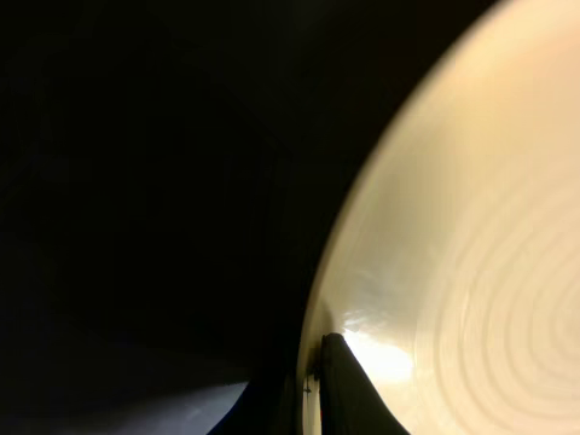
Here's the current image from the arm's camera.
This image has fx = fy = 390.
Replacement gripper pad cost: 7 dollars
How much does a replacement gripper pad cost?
A replacement gripper pad costs 7 dollars.
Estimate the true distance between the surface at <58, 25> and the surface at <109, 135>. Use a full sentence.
The distance from the surface at <58, 25> to the surface at <109, 135> is 0.7 inches.
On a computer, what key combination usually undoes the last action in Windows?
Ctrl+Z
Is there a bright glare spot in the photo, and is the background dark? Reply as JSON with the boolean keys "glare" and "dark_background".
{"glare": true, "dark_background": true}
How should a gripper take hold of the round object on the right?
Gently, by its rim
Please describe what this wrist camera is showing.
A pale cream, round, plate-like object with faint concentric rings fills much of the right side, running out of the frame. The rest of the background is mostly black, with a greyish patch near the bottom left. Dark, pointed gripper tips reach in from the bottom edge.
